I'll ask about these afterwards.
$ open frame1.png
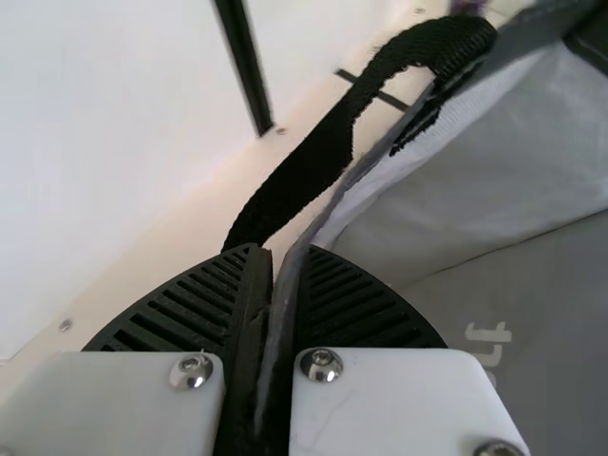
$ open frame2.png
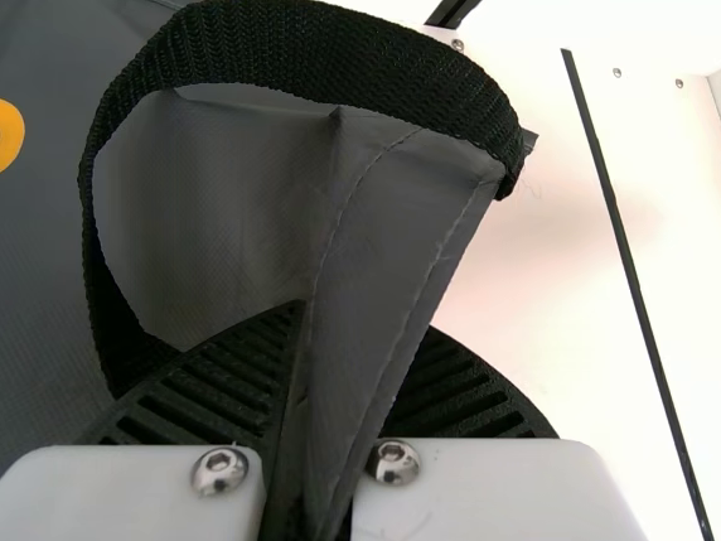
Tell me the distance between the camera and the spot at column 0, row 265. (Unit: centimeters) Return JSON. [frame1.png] {"answer_cm": 42.4}
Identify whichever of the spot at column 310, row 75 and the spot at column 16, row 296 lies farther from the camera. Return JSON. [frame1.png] {"answer": "spot at column 310, row 75"}
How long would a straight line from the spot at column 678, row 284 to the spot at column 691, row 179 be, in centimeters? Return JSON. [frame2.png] {"answer_cm": 16.3}
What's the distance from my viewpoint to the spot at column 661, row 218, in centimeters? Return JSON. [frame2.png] {"answer_cm": 58.6}
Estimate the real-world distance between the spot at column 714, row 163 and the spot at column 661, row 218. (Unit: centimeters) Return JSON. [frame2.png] {"answer_cm": 17.7}
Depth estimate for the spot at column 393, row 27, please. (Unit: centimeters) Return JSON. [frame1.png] {"answer_cm": 72.1}
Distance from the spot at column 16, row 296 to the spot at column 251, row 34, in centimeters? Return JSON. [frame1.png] {"answer_cm": 45.2}
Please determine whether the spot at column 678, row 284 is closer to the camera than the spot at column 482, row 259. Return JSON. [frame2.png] {"answer": false}
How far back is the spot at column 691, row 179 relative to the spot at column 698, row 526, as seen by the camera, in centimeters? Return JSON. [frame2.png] {"answer_cm": 14.9}
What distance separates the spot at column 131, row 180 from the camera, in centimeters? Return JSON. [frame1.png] {"answer_cm": 48.8}
